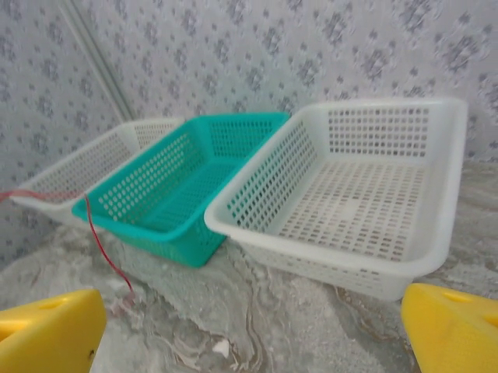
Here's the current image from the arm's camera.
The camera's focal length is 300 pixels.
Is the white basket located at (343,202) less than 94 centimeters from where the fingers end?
yes
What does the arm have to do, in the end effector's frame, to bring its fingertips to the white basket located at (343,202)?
right: 14.7 centimeters, down: 15.4 centimeters and forward: 35.2 centimeters
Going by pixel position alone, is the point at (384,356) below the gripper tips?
yes
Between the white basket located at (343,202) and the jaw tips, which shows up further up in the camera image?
the white basket located at (343,202)
